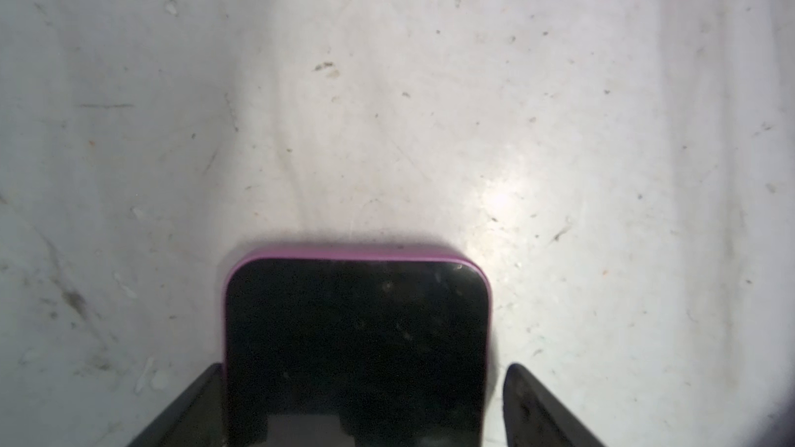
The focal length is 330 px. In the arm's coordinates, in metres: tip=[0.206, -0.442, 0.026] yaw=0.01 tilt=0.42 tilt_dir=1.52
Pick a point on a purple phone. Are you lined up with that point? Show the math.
Purple phone: pixel (356, 333)
Where the gripper would land: (372, 382)
Gap right in the picture ~ -0.004 m
Gap up in the picture ~ 0.016 m
Picture right, in the arm's axes = (cos(yaw), sin(yaw)) = (cos(0.01), sin(0.01)) = (1.000, 0.010)
Picture up, in the arm's axes = (-sin(yaw), cos(yaw)) = (-0.010, 1.000)
Move = gap right * picture right + gap up * picture up = -0.004 * (1.000, 0.010) + 0.016 * (-0.010, 1.000) = (-0.004, 0.016) m
Target = tip + move = (0.206, -0.442) + (-0.004, 0.016) = (0.202, -0.426) m
Length of the move = sqrt((-0.004)**2 + 0.016**2) = 0.016 m
Lined up (within 0.02 m)? 0.016 < 0.02, so yes
